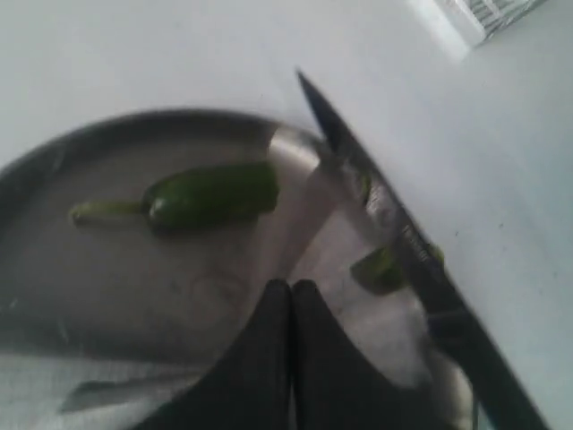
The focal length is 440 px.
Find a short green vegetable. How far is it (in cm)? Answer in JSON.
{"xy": [203, 197], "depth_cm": 20.7}
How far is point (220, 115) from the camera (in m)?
0.240
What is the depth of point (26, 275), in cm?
18.4
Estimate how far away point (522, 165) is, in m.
0.347
